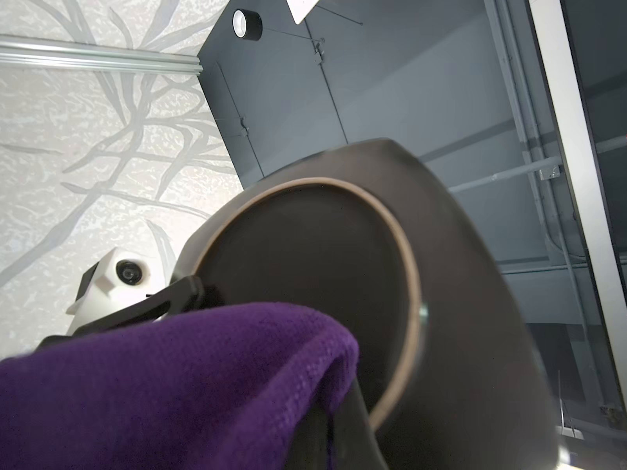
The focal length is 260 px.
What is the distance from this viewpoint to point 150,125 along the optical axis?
0.646 metres

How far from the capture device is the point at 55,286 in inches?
19.66

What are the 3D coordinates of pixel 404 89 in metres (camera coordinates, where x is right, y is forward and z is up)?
(0.775, 2.171, 1.154)

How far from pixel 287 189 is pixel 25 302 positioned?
57.6 centimetres

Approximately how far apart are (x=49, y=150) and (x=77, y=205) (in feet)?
0.334

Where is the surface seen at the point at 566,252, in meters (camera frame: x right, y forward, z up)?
(1.527, 1.486, -0.096)

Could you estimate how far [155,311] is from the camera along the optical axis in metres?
0.149

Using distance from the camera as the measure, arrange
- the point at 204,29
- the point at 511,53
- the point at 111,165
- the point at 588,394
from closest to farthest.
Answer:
the point at 111,165 → the point at 204,29 → the point at 511,53 → the point at 588,394

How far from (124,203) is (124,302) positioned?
1.568 feet

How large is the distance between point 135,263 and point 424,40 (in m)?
2.435

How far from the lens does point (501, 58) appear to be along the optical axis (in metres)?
1.451

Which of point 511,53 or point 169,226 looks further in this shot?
point 511,53

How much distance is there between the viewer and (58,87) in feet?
1.784

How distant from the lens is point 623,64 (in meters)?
1.391

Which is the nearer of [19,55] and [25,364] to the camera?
[25,364]

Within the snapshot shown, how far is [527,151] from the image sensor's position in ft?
4.861

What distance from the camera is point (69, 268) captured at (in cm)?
51.5
